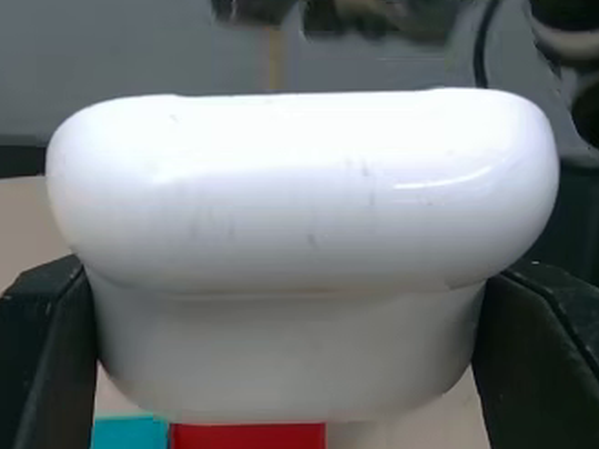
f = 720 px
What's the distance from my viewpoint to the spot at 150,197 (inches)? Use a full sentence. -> The distance from the camera to the spot at 150,197 is 2.8 in.
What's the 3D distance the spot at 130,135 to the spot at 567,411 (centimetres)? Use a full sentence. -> A straight line from the spot at 130,135 to the spot at 567,411 would be 5.2 cm long.
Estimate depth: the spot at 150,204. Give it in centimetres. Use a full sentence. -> Measured from the camera, the spot at 150,204 is 7.1 cm away.
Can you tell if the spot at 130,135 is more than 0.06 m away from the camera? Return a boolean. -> true
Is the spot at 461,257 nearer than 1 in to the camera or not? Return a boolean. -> false
